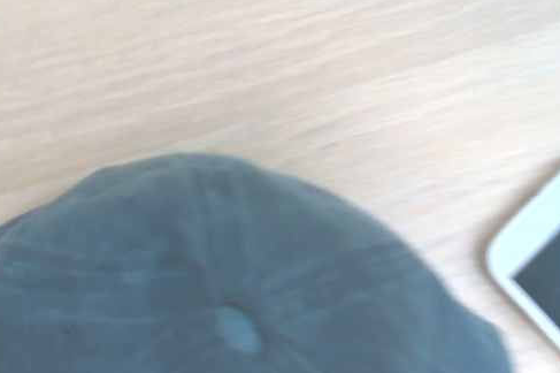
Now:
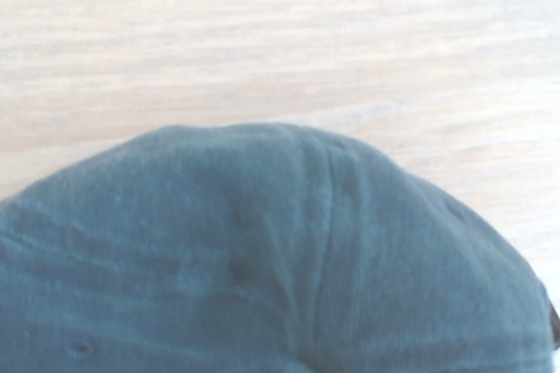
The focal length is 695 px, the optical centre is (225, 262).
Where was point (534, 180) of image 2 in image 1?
[377, 161]
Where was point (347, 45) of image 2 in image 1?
[219, 80]
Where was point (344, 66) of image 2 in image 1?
[218, 96]
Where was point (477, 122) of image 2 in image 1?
[328, 124]
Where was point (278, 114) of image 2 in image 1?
[174, 141]
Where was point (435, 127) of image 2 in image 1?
[295, 132]
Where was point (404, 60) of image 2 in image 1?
[264, 84]
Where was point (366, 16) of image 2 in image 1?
[229, 55]
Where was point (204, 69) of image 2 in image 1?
[111, 116]
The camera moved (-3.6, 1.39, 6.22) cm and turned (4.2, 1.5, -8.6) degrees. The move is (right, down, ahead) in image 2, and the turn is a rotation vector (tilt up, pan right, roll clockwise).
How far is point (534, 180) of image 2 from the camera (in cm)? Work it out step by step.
In image 1: (377, 161)
Lens distortion: small
With the camera's turn undone = (377, 161) rotated by (-4.2, -1.5, 8.6) degrees = (367, 235)
Parallax in x = 367 − 534 = -167 px
Pixels from centre = 367 − 225 = 142 px
Depth = (focal length × move right − pixels from centre × move ahead) ÷ parallax = (695 × (-3.6) − 142 × 6.22) ÷ (-167) = (-2502 − 883.24) ÷ (-167) = -3385.24 ÷ (-167) = 20.3 cm
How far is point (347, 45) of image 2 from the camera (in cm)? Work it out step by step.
In image 1: (219, 80)
Lens distortion: small
With the camera's turn undone = (219, 80) rotated by (-4.2, -1.5, 8.6) degrees = (224, 133)
Parallax in x = 224 − 347 = -123 px
Pixels from centre = 224 − 225 = -1 px
Depth = (focal length × move right − pixels from centre × move ahead) ÷ parallax = (695 × (-3.6) − (-1) × 6.22) ÷ (-123) = (-2502 − (-6.22)) ÷ (-123) = -2495.78 ÷ (-123) = 20.3 cm
